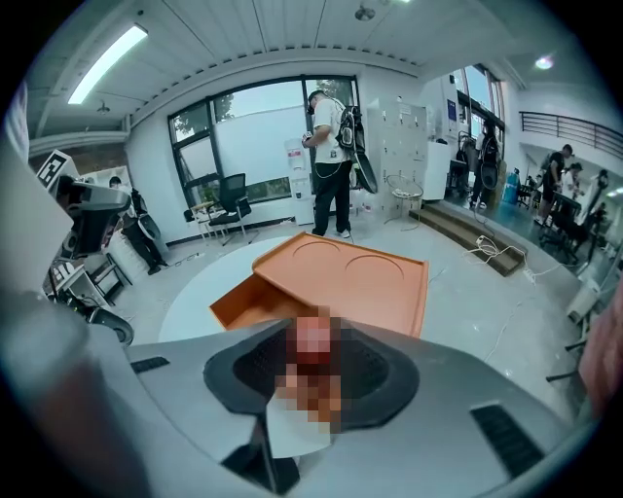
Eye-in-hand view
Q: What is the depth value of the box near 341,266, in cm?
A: 22.3
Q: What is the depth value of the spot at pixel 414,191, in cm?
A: 209.5
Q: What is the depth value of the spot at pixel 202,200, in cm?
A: 264.1
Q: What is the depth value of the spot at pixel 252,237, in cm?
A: 230.8
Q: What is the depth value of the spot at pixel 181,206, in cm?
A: 235.2
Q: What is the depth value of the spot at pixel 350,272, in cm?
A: 21.2
